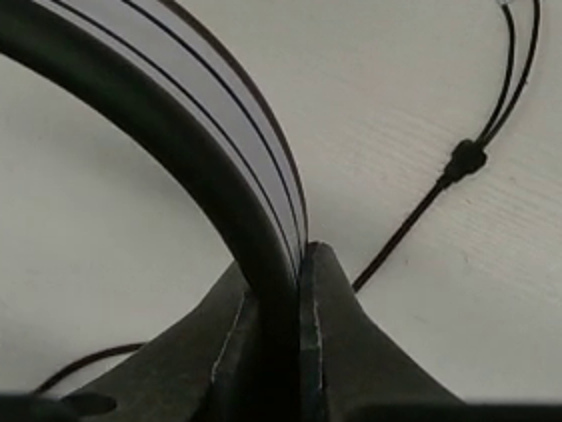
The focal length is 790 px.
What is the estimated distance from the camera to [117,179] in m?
0.446

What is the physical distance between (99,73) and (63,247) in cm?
37.0

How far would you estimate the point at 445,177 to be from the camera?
1.316ft

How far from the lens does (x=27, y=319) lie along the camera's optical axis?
1.489ft

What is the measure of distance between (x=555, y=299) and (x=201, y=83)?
320 millimetres

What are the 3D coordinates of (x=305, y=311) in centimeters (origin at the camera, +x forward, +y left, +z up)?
(10.9, -0.3, -1.4)

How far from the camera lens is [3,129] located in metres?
0.464

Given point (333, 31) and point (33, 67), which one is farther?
point (333, 31)

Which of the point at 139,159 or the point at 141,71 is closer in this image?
the point at 141,71

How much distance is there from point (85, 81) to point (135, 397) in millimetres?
40

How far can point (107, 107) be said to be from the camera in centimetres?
9.9

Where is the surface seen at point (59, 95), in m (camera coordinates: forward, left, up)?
(0.458, 0.128, 0.068)

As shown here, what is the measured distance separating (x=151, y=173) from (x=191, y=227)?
1.52 inches

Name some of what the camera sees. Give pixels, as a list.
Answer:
- thin black cord (467,161)

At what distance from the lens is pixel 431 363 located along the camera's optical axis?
40.1cm

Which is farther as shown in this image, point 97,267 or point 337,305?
point 97,267

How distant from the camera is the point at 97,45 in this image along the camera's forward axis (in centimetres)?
9.8

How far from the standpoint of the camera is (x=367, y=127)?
415mm
